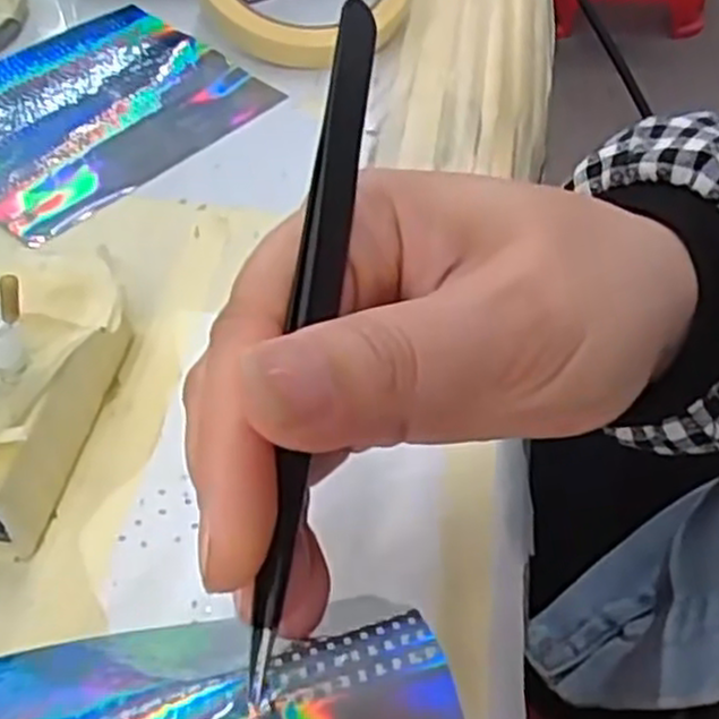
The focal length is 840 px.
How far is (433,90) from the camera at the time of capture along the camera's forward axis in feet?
1.148

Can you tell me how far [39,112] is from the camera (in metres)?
0.347

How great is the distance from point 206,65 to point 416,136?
0.344 feet

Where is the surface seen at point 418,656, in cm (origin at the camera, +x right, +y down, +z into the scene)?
(1.0, 5.0, 14.5)

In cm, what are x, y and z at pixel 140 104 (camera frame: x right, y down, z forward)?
(-9.1, -10.6, 34.8)

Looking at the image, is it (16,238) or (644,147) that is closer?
(644,147)

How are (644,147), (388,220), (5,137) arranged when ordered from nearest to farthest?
(388,220) < (644,147) < (5,137)

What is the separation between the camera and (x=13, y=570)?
23.3 centimetres

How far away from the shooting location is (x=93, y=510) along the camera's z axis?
9.51 inches

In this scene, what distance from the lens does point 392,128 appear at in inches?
13.49

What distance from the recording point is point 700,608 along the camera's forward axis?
0.256m

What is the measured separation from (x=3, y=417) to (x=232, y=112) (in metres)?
0.179

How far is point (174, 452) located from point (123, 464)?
15 millimetres

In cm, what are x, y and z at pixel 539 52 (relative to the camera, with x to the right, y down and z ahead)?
(8.6, -14.7, 38.7)

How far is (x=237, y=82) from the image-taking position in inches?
14.25

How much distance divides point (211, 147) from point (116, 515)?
16.0cm

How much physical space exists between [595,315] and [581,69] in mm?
1620

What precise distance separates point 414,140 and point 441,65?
0.168 ft

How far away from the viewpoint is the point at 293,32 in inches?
14.01

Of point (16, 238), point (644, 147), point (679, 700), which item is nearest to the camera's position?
point (644, 147)

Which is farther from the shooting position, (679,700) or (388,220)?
(679,700)

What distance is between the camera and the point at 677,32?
1.829 m

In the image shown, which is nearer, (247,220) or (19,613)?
(19,613)
